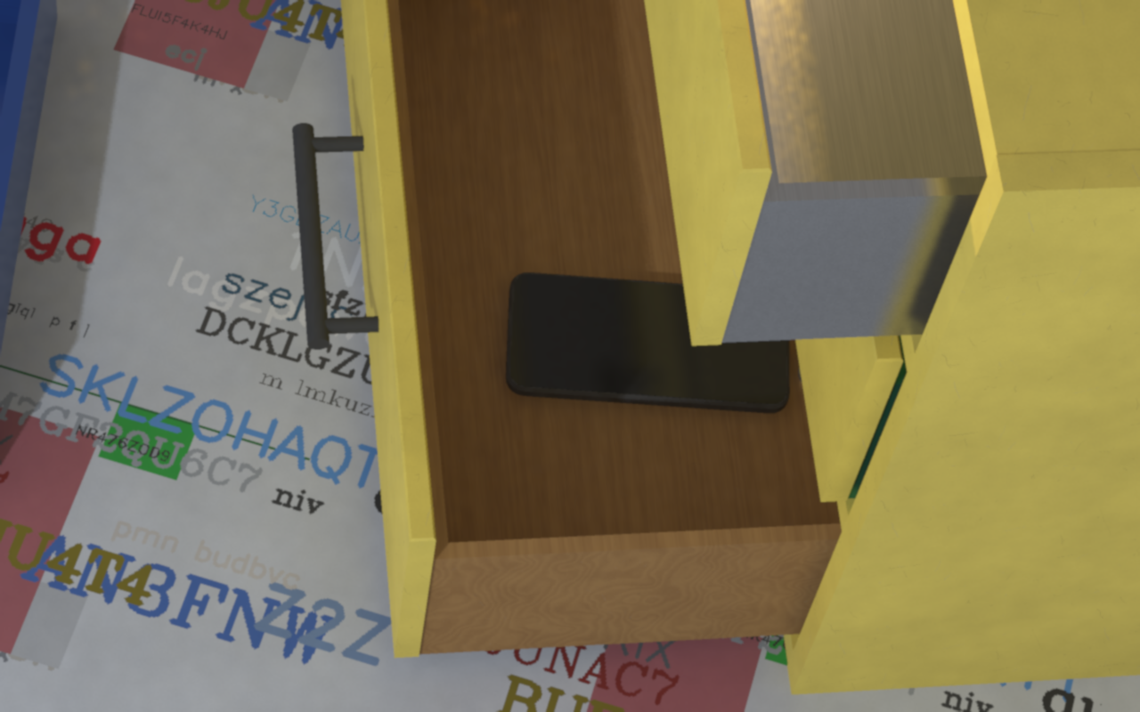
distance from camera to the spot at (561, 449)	1.58 metres.
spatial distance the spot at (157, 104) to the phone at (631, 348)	0.30 metres.
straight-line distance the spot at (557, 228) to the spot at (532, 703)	0.26 metres.
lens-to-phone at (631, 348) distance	1.60 metres.
